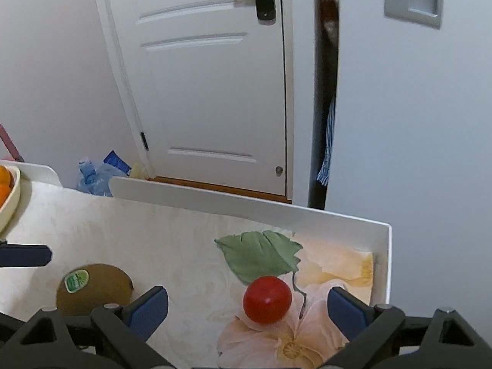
Query: To bring the camera into contact with one of the red cherry tomato located at (267, 299) or the white door located at (204, 90), which needs more travel?
Result: the white door
Query: If the white bowl located at (8, 207) were slid sideways to the farther side edge of the photo, which edge would it reach, left or right?
Result: right
Query: If a loop walks image rows from top to bottom, which of the white door located at (204, 90) or the red cherry tomato located at (267, 299) does it hit last?
Result: the red cherry tomato
Query: To focus on the white door located at (204, 90) instead of the red cherry tomato located at (267, 299), should a photographer set the lens nearer or farther?
Result: farther
Query: After spinning the image half a turn, is the white bowl located at (8, 207) on the left-hand side?
Result: no
